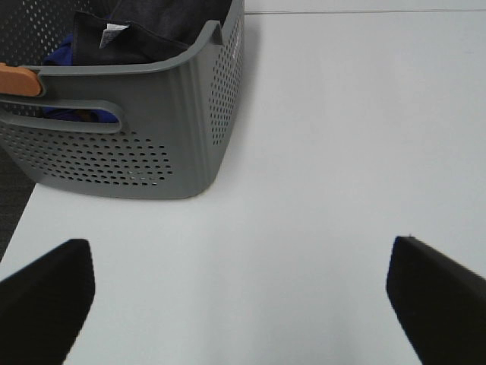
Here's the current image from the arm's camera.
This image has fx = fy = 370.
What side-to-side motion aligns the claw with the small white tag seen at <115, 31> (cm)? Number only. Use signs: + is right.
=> -13.8
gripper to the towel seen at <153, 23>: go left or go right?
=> left
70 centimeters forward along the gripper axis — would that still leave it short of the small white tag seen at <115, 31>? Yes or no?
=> no
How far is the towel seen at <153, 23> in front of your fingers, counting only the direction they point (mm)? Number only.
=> 425
